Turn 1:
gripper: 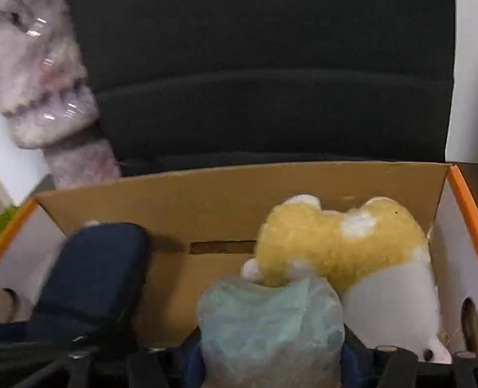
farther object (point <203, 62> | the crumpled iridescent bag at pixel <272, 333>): Point <203, 62>
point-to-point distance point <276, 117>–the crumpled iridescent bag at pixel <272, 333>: 6.2 inches
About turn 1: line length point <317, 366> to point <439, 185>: 6.1 inches
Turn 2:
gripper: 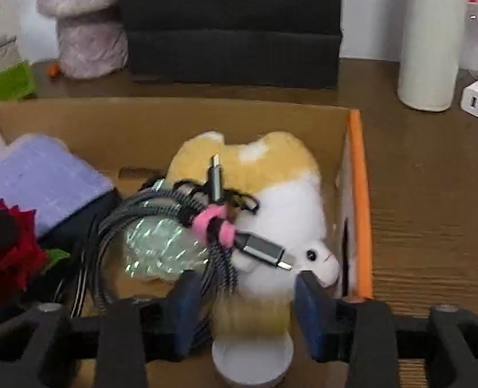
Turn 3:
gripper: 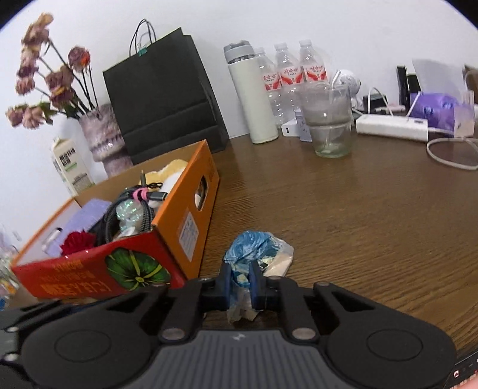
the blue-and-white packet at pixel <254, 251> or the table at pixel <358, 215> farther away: The table
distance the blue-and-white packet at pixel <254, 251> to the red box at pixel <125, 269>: 4.1 inches
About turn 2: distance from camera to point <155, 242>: 9.3 inches
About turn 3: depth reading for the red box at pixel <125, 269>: 6.2 inches
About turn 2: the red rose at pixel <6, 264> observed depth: 7.7 inches
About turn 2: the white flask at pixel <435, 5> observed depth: 13.7 inches
